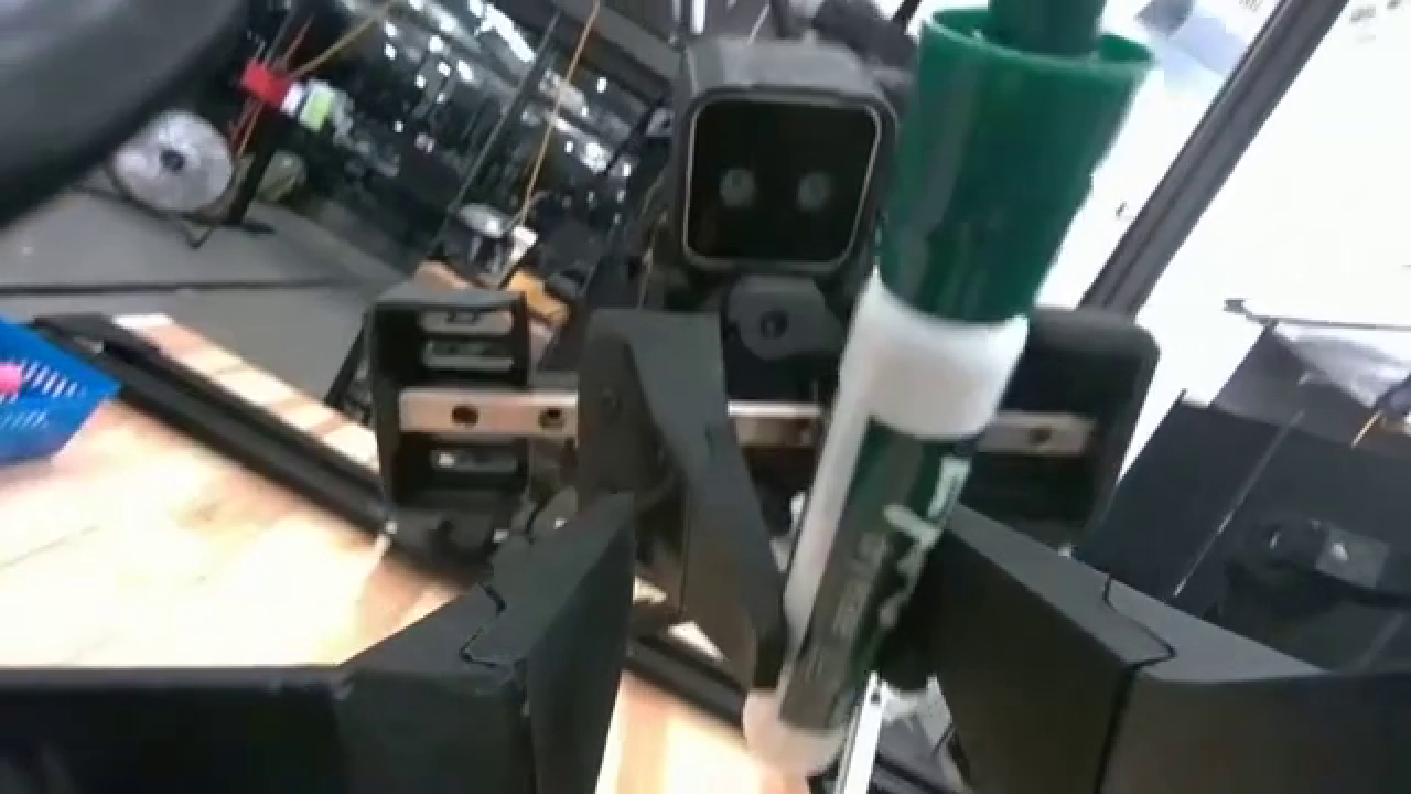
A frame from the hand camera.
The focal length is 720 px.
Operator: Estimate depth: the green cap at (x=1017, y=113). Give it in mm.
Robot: 56 mm.
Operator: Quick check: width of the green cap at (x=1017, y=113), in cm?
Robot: 1.6 cm.
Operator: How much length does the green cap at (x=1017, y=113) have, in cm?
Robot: 2.4 cm.
